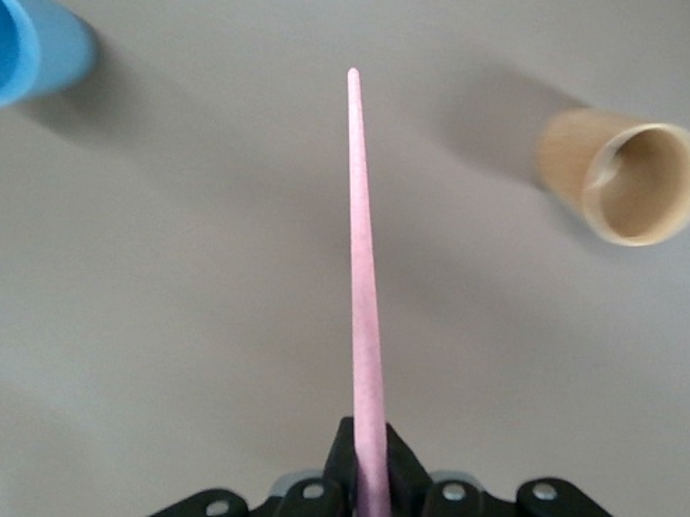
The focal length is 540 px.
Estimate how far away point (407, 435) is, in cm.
56.4
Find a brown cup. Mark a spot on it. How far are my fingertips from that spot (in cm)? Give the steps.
Where the fingertips would meet: at (375, 451), depth ~ 16.4 cm
Brown cup: at (634, 175), depth ~ 43.9 cm
Ahead = object depth - fingertip depth = 43.9 - 16.4 = 27.5 cm
Right of the fingertips ~ 19.2 cm
Down from the fingertips ~ -12.4 cm
Total distance = sqrt(ahead**2 + right**2 + down**2) = sqrt(27.5**2 + 19.2**2 + (-12.4)**2) = 35.8 cm
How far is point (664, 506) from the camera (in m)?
0.626
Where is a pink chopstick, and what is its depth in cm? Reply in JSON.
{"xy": [366, 442], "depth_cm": 14.0}
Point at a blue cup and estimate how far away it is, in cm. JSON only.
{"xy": [51, 52], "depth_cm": 33.9}
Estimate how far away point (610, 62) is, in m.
0.450
